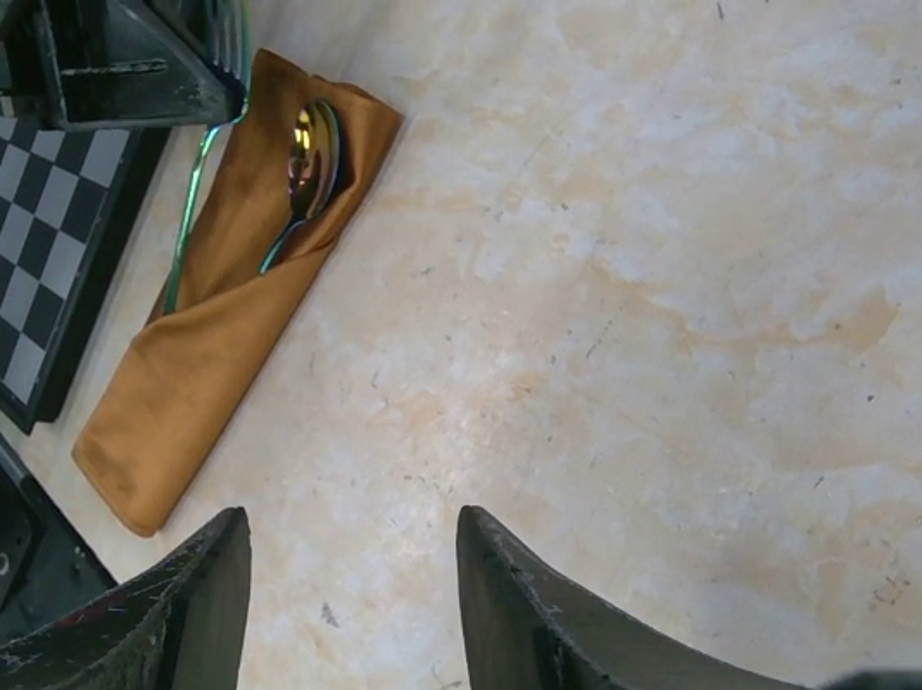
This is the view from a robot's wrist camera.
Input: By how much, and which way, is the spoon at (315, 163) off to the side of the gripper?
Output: left: 2.2cm
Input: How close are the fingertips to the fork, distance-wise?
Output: 26.7cm
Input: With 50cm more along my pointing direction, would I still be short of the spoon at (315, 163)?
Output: no
